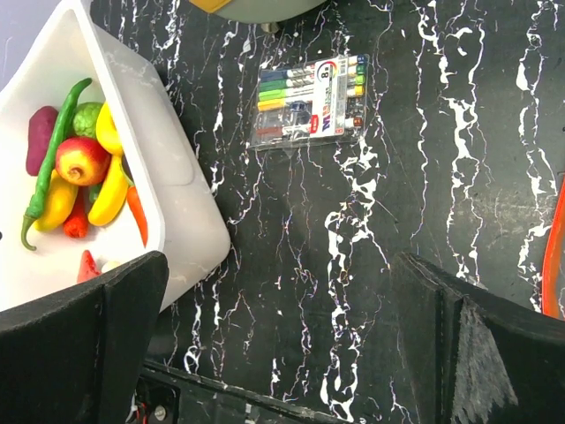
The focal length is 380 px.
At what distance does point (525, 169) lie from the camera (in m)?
0.325

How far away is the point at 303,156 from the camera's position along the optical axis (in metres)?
0.454

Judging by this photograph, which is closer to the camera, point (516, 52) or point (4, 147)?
point (516, 52)

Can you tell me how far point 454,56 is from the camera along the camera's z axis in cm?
37.4

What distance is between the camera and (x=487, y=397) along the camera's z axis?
2.95 inches

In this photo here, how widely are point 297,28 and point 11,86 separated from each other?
438mm

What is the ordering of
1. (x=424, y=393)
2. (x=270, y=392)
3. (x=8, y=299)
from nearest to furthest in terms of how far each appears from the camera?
1. (x=424, y=393)
2. (x=270, y=392)
3. (x=8, y=299)

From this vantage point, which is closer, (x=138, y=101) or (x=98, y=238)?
(x=138, y=101)

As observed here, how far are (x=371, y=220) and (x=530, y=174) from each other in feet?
0.491

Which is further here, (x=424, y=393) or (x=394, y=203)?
(x=394, y=203)

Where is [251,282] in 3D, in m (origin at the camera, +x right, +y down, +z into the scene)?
(-0.038, 0.086, 0.471)

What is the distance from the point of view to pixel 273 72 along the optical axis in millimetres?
488

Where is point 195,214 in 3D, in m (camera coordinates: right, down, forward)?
(-0.097, 0.003, 0.434)

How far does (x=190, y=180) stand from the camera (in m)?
0.466

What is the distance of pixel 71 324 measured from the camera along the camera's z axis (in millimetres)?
87

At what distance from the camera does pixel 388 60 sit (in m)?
0.412

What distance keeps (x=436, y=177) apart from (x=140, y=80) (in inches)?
15.69

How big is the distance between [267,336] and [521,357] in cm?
40.6

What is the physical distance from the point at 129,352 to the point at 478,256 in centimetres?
31.5

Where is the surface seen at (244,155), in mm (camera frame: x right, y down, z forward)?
(-50, -74, 506)

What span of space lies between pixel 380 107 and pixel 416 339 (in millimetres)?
333

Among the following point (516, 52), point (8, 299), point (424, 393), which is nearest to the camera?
point (424, 393)

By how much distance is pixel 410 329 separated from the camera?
12.6 centimetres
